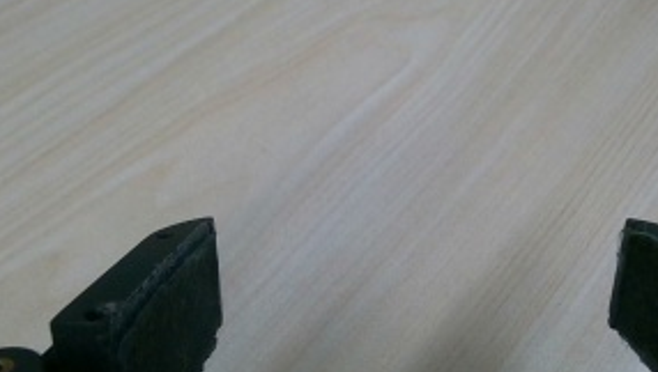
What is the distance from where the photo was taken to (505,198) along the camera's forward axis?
0.147 meters

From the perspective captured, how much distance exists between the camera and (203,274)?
0.090m

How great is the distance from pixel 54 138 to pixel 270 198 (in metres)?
0.073

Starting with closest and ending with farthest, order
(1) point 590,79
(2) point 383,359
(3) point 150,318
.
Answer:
(3) point 150,318, (2) point 383,359, (1) point 590,79

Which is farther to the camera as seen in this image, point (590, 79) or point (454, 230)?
point (590, 79)

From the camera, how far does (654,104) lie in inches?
6.40

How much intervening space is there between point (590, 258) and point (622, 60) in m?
0.082

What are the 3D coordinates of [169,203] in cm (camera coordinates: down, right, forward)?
(0.5, -4.7, 15.1)

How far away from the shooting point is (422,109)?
0.540 ft

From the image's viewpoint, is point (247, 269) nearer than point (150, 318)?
No

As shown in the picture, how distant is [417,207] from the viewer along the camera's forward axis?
0.480ft

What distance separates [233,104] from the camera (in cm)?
16.9

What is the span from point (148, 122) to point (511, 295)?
12.3 centimetres

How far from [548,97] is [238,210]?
109 millimetres

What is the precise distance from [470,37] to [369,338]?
0.115m

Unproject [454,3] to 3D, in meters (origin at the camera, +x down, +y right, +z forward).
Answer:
(-0.069, 0.048, 0.190)

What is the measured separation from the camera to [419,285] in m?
0.134

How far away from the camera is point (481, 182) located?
150 mm

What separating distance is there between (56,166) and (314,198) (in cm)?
8.0

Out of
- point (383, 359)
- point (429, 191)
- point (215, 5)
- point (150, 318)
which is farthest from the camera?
point (215, 5)

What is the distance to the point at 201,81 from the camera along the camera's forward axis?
0.175 meters

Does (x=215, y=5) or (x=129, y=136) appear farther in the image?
(x=215, y=5)

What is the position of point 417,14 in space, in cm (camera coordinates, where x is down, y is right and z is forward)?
(-6.4, 3.3, 18.7)
